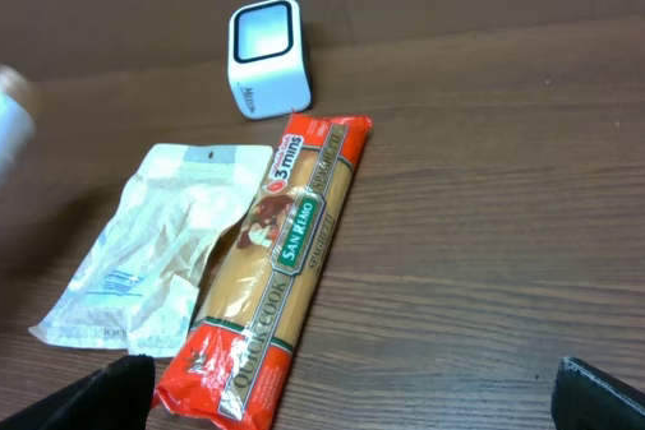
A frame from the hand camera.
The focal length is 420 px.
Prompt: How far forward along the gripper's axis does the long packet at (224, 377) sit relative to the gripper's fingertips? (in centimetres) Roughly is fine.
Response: 13 cm

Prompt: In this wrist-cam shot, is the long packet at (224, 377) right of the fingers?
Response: no

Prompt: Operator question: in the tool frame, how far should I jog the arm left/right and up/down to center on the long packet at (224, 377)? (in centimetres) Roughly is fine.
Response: 8 cm left, 13 cm down

